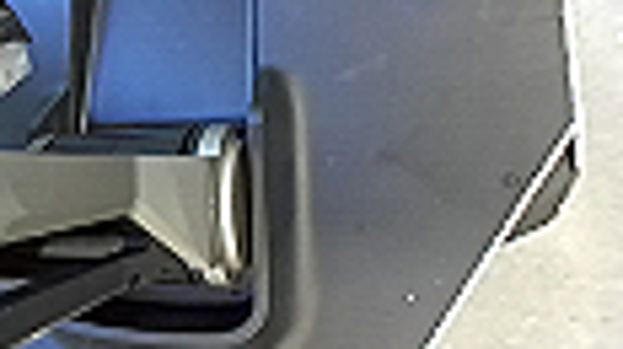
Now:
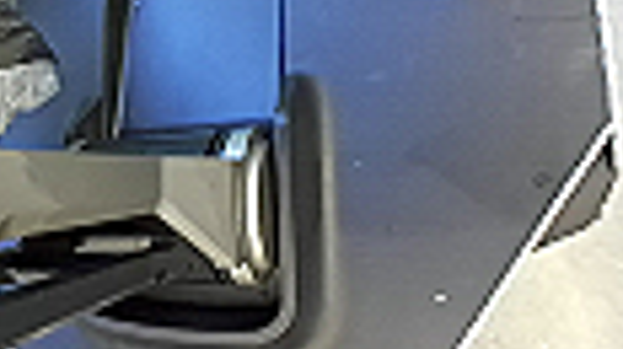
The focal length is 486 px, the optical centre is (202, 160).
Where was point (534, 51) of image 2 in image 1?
[502, 50]
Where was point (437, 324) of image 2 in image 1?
[407, 324]
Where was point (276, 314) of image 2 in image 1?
[249, 314]
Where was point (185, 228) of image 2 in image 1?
[157, 229]
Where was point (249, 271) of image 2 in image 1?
[223, 271]
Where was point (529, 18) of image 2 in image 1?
[497, 18]
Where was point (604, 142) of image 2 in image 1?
[566, 143]
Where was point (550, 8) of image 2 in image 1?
[517, 8]
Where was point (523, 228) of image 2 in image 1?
[491, 226]
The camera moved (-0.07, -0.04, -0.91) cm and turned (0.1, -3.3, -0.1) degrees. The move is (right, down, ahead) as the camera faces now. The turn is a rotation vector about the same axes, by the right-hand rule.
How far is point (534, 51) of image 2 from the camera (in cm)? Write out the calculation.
Match in image 1: (502, 50)
Lens distortion: small
Without the rotation = (502, 50) rotated by (-0.1, 3.3, 0.1) degrees = (542, 47)
Disparity in x = 542 - 534 = 8 px, too small to triangulate
Depth ≈ 34.7 cm
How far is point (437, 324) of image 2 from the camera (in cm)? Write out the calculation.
Match in image 1: (407, 324)
Lens distortion: small
Without the rotation = (407, 324) rotated by (-0.1, 3.3, 0.1) degrees = (441, 330)
Disparity in y = 330 - 324 = 6 px, too small to triangulate
Depth ≈ 35.3 cm
